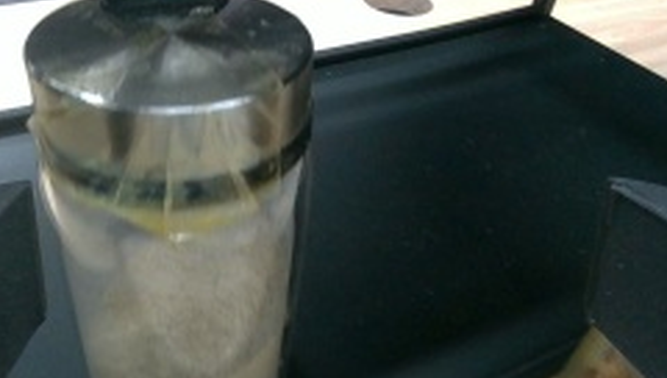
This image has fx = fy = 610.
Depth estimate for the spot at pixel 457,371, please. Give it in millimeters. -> 217 mm
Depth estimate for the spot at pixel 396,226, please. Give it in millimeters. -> 270 mm
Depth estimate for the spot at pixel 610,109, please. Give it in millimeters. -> 373 mm
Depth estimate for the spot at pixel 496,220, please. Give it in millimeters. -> 281 mm
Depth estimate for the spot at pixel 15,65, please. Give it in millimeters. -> 348 mm
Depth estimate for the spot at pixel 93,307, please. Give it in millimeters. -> 148 mm
